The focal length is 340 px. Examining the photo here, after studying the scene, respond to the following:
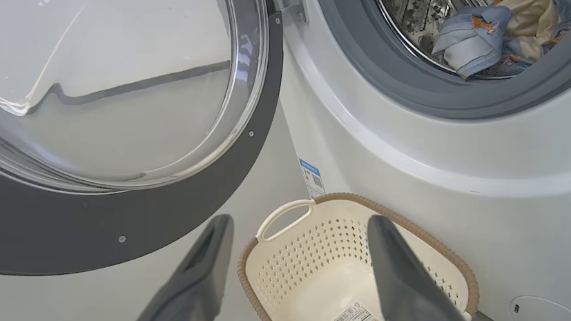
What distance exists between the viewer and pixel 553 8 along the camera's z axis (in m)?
0.338

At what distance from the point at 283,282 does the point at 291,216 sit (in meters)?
0.113

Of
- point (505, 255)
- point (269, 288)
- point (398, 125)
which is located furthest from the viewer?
point (269, 288)

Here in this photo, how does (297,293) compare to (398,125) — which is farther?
(297,293)

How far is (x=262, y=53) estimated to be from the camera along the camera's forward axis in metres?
0.441

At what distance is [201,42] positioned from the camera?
41.0 centimetres

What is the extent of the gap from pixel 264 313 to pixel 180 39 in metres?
0.337

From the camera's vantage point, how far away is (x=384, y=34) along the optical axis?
426 millimetres

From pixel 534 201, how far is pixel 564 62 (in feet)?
0.395

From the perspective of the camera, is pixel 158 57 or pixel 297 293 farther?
pixel 297 293

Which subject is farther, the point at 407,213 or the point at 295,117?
the point at 295,117

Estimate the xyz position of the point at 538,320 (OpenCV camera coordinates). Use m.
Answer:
(0.275, 0.175, 0.354)

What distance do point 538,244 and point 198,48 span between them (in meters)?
0.414

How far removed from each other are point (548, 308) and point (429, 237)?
0.458 ft

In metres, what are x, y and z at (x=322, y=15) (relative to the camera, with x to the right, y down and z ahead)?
(0.045, -0.178, 0.420)

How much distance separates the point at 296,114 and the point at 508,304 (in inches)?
15.28

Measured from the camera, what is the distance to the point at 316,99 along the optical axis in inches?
19.18

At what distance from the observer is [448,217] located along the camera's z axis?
1.286ft

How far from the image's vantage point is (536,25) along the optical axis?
34.8cm

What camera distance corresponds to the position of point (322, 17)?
42.3 cm

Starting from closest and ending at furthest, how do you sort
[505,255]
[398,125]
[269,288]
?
[505,255] → [398,125] → [269,288]

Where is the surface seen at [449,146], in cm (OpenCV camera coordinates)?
(17.3, -1.5, 35.9)

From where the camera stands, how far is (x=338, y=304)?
52.5cm
